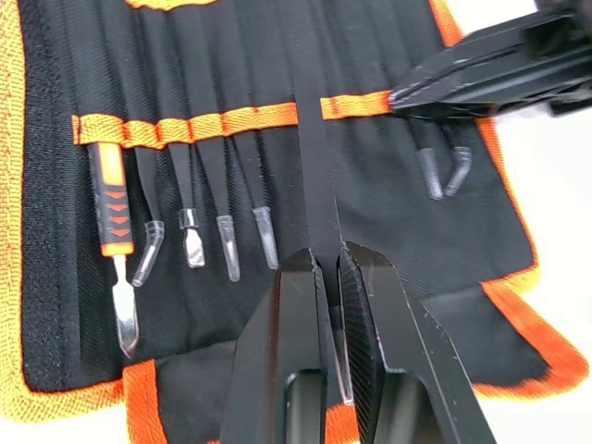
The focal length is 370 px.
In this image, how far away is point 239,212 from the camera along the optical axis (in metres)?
0.150

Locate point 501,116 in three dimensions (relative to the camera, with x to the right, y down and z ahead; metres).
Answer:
(0.103, -0.052, 0.180)

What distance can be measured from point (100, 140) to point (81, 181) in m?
0.017

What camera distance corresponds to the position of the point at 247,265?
14.5 centimetres

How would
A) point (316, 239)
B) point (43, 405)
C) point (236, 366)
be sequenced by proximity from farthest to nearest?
point (43, 405), point (316, 239), point (236, 366)

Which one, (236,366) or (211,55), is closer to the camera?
(236,366)

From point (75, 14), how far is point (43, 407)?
0.154 metres

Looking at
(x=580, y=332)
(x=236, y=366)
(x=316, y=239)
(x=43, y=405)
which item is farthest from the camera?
(x=580, y=332)

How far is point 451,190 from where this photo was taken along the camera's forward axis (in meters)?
0.166

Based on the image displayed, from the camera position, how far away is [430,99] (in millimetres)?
160

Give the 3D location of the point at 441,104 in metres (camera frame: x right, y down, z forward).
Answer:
(0.065, -0.051, 0.160)

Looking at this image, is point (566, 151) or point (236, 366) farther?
point (566, 151)

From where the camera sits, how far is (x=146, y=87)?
0.504ft

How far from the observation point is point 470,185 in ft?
0.550

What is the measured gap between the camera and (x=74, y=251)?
0.431 feet

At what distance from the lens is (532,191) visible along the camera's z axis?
17.2 cm

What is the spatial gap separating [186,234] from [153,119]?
0.050m

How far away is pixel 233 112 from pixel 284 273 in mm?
104

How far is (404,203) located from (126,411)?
13.6cm

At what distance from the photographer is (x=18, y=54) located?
14.0 centimetres

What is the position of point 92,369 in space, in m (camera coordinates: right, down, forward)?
(-0.073, 0.054, 0.130)

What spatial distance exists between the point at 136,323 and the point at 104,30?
0.124 m

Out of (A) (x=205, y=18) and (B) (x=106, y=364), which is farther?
(A) (x=205, y=18)
